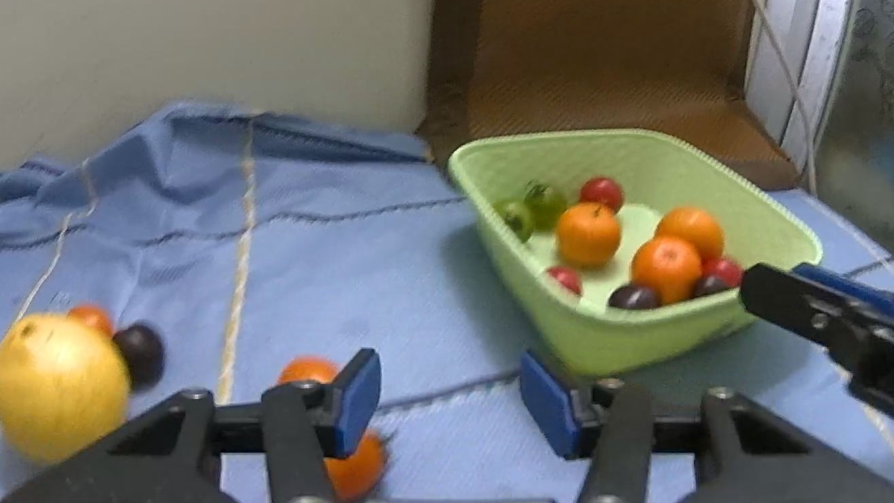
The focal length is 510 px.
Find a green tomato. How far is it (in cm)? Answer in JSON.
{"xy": [515, 209], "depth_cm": 28.7}
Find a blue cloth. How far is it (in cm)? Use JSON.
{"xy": [357, 246], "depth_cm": 30.3}
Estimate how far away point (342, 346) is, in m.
0.233
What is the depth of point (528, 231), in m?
0.291
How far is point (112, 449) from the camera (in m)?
0.065
